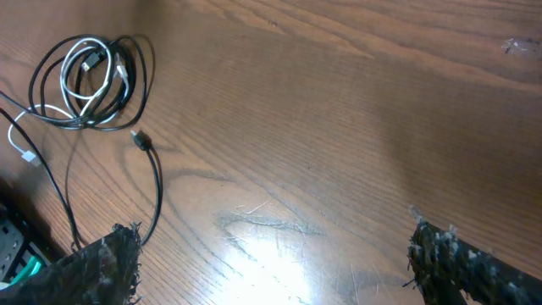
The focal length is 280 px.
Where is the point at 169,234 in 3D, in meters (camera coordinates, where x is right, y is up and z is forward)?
(-0.116, -0.098, 0.322)

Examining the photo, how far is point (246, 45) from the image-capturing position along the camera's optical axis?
0.340 metres

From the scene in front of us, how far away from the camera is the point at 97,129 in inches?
15.91

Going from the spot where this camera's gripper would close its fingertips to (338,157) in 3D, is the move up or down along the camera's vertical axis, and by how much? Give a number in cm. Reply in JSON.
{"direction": "up", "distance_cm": 2.9}

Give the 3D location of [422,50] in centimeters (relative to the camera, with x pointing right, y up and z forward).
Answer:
(14.9, 9.7, 26.4)

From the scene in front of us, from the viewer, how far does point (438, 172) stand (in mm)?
238

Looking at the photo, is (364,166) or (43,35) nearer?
(364,166)

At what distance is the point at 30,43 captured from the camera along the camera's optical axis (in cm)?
52.2

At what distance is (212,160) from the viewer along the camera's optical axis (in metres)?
0.323

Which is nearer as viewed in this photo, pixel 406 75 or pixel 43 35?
pixel 406 75

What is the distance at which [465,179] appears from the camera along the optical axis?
0.754 feet

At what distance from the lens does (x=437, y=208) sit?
232 mm

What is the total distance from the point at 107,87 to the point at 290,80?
27.5 centimetres

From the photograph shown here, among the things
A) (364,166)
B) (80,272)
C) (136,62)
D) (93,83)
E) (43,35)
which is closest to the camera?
(80,272)

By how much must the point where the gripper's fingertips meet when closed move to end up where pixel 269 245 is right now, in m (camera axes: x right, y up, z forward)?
(0.002, -0.060, 0.183)

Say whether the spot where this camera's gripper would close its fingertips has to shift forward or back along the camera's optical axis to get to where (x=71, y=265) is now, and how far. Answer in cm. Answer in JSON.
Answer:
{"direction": "back", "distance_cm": 2.8}

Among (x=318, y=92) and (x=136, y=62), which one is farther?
(x=136, y=62)

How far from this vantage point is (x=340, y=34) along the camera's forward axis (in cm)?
29.8

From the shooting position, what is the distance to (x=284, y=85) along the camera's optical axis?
0.309 metres

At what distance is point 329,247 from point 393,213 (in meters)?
0.066

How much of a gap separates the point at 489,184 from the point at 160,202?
33.5cm

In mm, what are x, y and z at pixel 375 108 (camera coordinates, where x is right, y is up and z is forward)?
(105, 42, 268)

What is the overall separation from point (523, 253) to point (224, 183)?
26.7cm

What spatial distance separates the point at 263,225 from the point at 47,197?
0.355 meters

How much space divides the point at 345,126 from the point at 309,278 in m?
0.150

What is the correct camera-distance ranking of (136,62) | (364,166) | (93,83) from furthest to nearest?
(93,83) → (136,62) → (364,166)

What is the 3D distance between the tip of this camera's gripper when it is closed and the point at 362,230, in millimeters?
181
